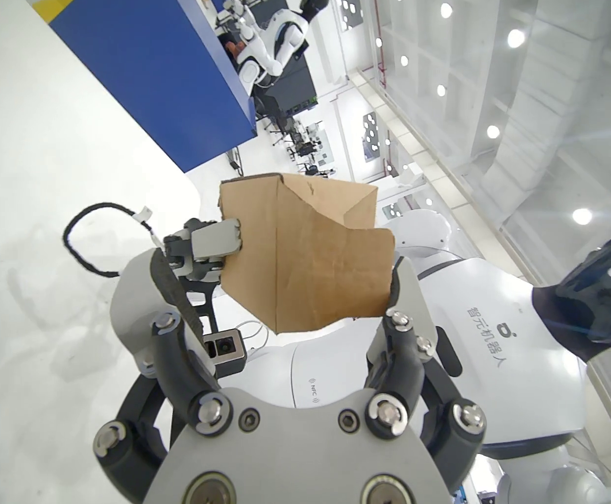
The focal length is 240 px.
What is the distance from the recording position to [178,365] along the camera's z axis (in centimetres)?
6.8

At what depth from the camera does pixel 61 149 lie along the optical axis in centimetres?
31.0

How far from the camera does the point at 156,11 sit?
60.9 centimetres

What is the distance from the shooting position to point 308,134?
6443mm

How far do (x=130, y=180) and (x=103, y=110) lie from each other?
0.14 m

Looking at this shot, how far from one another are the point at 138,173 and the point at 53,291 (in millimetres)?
282

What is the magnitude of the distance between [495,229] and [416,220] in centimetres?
546.4

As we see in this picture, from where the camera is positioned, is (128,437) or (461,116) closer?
(128,437)

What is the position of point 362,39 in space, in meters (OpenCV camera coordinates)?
(1.458, -5.404, 5.820)

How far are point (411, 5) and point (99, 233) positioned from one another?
22.431 feet

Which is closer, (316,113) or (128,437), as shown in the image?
(128,437)

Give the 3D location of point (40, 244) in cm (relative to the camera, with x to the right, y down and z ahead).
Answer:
(-31.7, -1.0, 25.2)

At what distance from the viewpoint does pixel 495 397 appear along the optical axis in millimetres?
276

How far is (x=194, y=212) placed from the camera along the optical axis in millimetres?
580

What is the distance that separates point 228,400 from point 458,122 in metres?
6.33

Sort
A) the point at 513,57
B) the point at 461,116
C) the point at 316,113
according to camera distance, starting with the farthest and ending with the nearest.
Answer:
the point at 316,113, the point at 461,116, the point at 513,57

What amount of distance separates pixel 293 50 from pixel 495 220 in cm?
497.5

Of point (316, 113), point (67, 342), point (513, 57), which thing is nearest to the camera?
point (67, 342)

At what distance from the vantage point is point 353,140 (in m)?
6.69

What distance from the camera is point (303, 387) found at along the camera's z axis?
1.352 feet

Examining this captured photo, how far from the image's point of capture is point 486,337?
30.1cm

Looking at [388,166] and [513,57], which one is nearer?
[513,57]

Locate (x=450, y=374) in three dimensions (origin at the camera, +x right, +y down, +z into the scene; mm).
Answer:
(198, 168, 314)
